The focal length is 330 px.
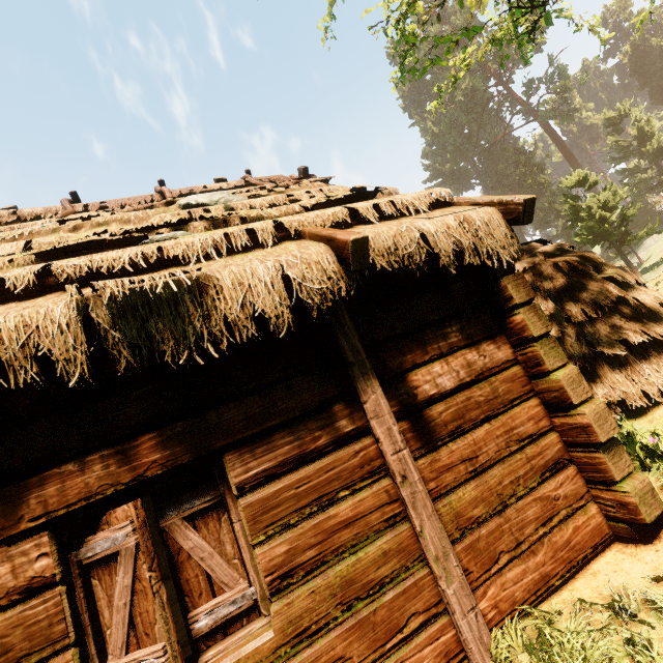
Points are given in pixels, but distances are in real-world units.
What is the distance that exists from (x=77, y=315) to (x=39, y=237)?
3.34 m

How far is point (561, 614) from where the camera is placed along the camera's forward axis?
2664mm

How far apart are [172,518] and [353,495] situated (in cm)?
140

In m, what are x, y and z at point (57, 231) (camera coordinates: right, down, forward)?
(-3.85, -1.40, 4.66)

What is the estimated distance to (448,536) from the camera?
2822mm

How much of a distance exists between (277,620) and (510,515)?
2152mm

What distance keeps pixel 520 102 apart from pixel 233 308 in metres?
74.0

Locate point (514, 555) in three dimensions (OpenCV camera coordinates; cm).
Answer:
(161, 197, 291)

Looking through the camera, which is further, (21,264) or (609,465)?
(21,264)

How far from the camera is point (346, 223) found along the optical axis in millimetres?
3861

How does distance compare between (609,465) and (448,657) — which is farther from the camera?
(609,465)

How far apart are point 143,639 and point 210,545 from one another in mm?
601

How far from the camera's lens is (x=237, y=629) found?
7.95ft

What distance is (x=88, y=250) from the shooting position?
344 centimetres

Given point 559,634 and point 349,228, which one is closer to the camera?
point 559,634

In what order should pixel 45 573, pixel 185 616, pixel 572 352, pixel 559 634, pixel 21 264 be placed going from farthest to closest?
pixel 572 352 → pixel 21 264 → pixel 559 634 → pixel 185 616 → pixel 45 573

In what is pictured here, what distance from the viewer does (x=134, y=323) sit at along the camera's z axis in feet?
7.80

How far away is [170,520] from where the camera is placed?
2.47 meters

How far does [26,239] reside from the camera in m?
4.48

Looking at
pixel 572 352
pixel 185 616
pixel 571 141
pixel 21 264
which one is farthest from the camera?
pixel 571 141

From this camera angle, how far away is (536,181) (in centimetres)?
5188

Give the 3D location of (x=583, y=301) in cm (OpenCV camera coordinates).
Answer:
(378, -44, 497)

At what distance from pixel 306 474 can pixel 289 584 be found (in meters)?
0.75
